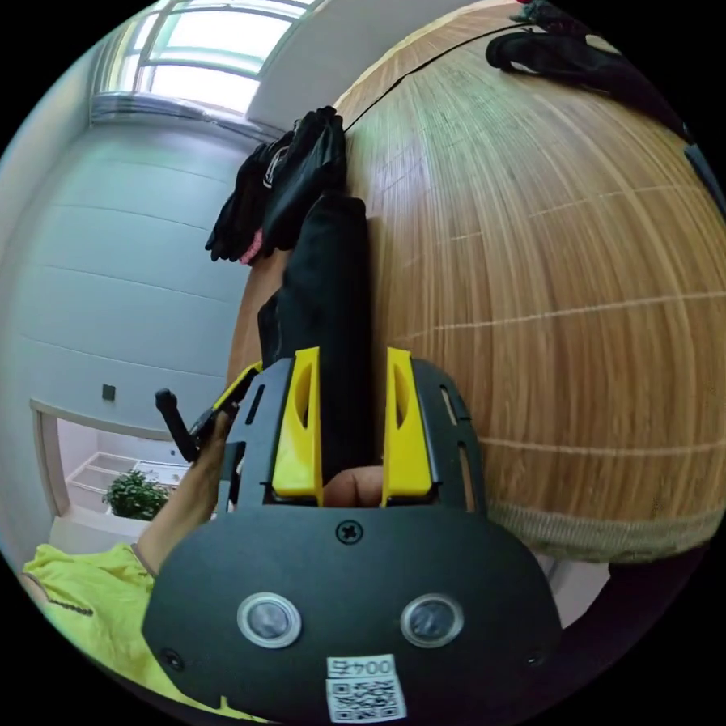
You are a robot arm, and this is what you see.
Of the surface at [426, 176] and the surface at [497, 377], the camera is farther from the surface at [426, 176].
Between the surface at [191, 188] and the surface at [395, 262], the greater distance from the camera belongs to the surface at [191, 188].
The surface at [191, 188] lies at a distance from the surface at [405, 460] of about 242.4 centimeters.
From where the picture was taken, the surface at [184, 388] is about 130.9 centimeters away.
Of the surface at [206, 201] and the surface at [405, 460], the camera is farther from the surface at [206, 201].
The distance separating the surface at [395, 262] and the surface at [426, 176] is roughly 11.5 centimeters.
